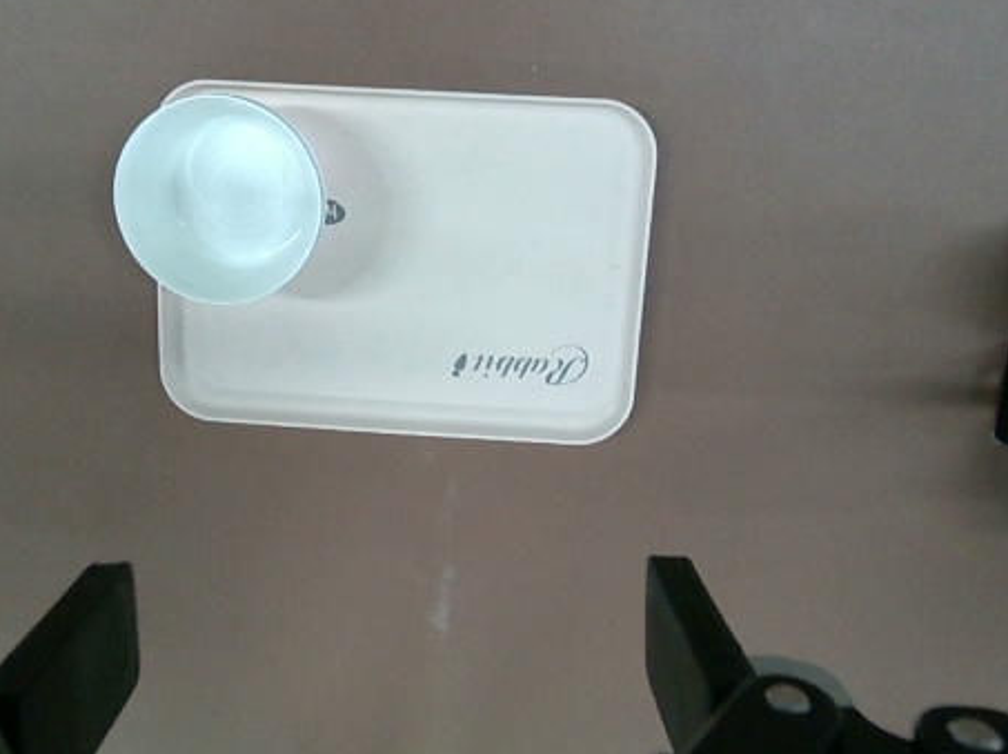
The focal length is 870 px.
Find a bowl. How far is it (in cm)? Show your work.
Position in the image: (216, 194)
Opposite edges: (114, 200), (323, 200)
Size in the image = 323 - 114 = 209 px
True size ≈ 11.9 cm
Depth = focal length × true size / size in the image = 870 × 11.9 / 209 = 49.5 cm
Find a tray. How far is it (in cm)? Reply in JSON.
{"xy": [488, 263], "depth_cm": 54.5}
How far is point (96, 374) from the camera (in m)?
0.574
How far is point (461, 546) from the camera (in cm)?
58.7
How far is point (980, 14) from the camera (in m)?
0.499
